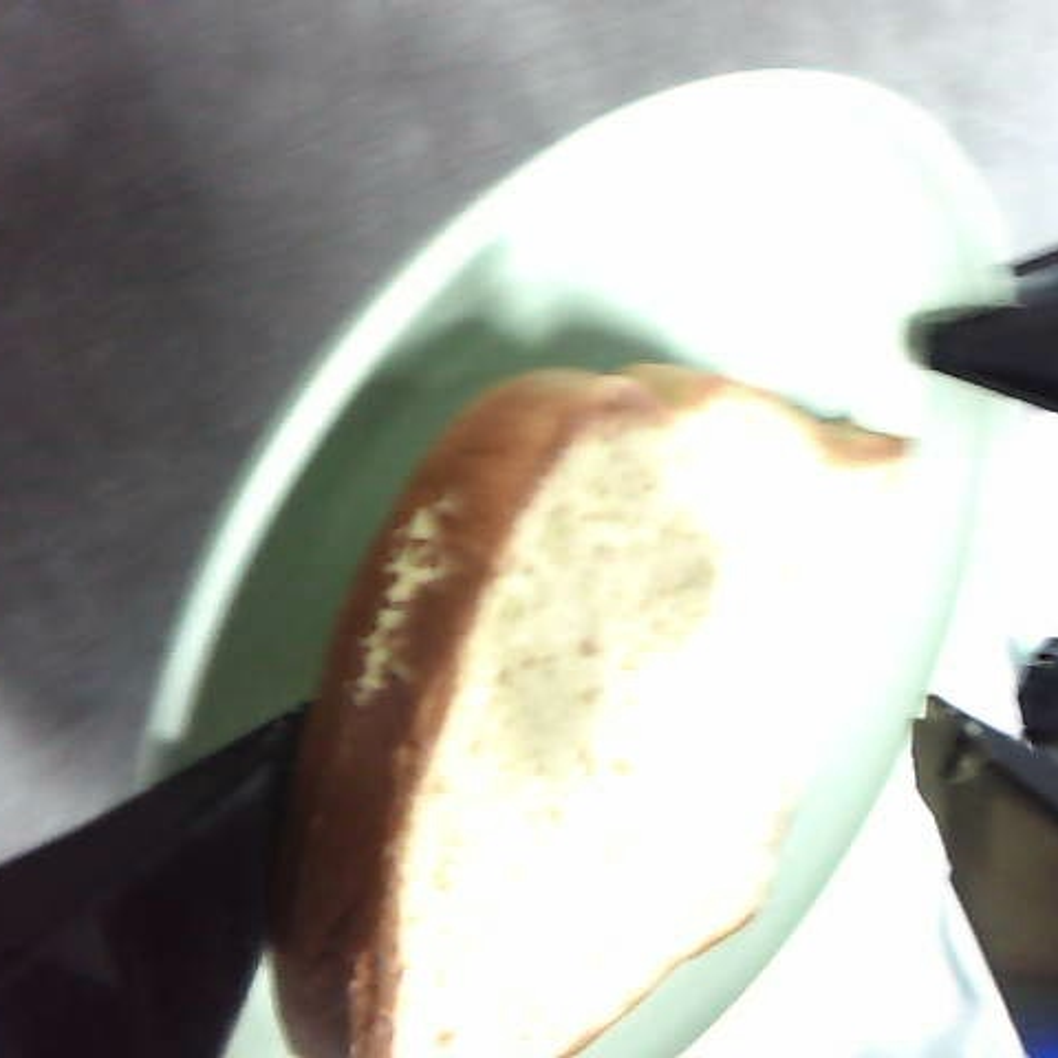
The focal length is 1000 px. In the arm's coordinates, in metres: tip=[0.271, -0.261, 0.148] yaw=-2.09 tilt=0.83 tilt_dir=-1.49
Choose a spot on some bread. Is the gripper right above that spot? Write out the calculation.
Bread: pixel (563, 730)
Spot straight below the gripper: (619, 732)
Offset right in the image ~ -0.015 m
Offset up in the image ~ 0.003 m
Image right, in the arm's axes = (cos(yaw), sin(yaw)) = (cos(-2.09), sin(-2.09)) = (-0.496, -0.868)
Image up, in the arm's axes = (-sin(yaw), cos(yaw)) = (0.868, -0.496)
Move = offset right * image right + offset up * image up = -0.015 * (-0.496, -0.868) + 0.003 * (0.868, -0.496) = (0.010, 0.012) m
Goal = tip + move = (0.271, -0.261) + (0.010, 0.012) = (0.281, -0.249) m
Distance to move = sqrt(0.010**2 + 0.012**2) = 0.016 m
Lined up (within 0.02 m)? 0.016 < 0.02, so yes
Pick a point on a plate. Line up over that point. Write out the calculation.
Plate: pixel (781, 243)
Spot straight below the gripper: (619, 732)
Offset right in the image ~ 0.048 m
Offset up in the image ~ 0.080 m
Image right, in the arm's axes = (cos(yaw), sin(yaw)) = (cos(-2.09), sin(-2.09)) = (-0.496, -0.868)
Image up, in the arm's axes = (-sin(yaw), cos(yaw)) = (0.868, -0.496)
Move = offset right * image right + offset up * image up = 0.048 * (-0.496, -0.868) + 0.080 * (0.868, -0.496) = (0.046, -0.081) m
Goal = tip + move = (0.271, -0.261) + (0.046, -0.081) = (0.317, -0.342) m
Distance to move = sqrt(0.046**2 + (-0.081)**2) = 0.093 m
Lined up to begin with (within 0.02 m)? 0.093 >= 0.02, so no
